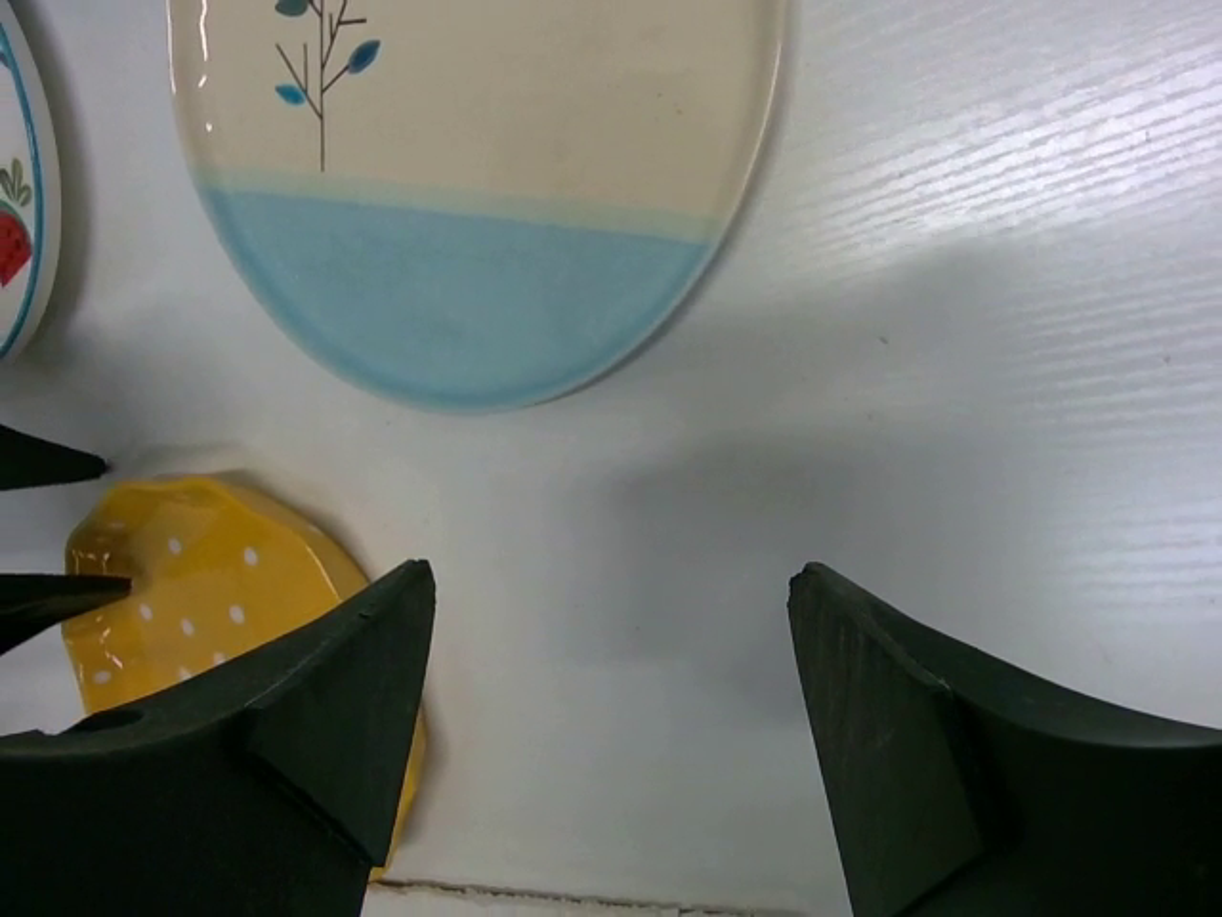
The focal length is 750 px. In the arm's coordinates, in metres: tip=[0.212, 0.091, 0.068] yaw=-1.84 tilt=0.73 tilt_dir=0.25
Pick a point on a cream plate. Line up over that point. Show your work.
Cream plate: at (478, 191)
Spot straight below the gripper: (729, 476)
Gap right in the picture ≈ -0.078 m
Gap up in the picture ≈ 0.084 m
Picture right, in the arm's axes = (cos(yaw), sin(yaw)) = (cos(-1.84), sin(-1.84)) = (-0.266, -0.964)
Picture up, in the arm's axes = (-sin(yaw), cos(yaw)) = (0.964, -0.266)
Move = gap right × picture right + gap up × picture up = -0.078 × (-0.266, -0.964) + 0.084 × (0.964, -0.266) = (0.102, 0.053) m
New position = tip + move = (0.212, 0.091) + (0.102, 0.053) = (0.314, 0.144) m
Distance to move = √(0.102² + 0.053²) = 0.115 m
Lined up already (within 0.02 m)? 0.115 ≥ 0.02, so no
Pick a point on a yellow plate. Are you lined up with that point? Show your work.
Yellow plate: at (210, 593)
Spot straight below the gripper: (729, 476)
Gap right in the picture ≈ -0.224 m
Gap up in the picture ≈ -0.071 m
Picture right, in the arm's axes = (cos(yaw), sin(yaw)) = (cos(-1.84), sin(-1.84)) = (-0.266, -0.964)
Picture up, in the arm's axes = (-sin(yaw), cos(yaw)) = (0.964, -0.266)
Move = gap right × picture right + gap up × picture up = -0.224 × (-0.266, -0.964) + (-0.071) × (0.964, -0.266) = (-0.009, 0.235) m
New position = tip + move = (0.212, 0.091) + (-0.009, 0.235) = (0.203, 0.326) m
Distance to move = √((-0.009)² + 0.235²) = 0.235 m
Lined up (within 0.02 m)? 0.235 ≥ 0.02, so no
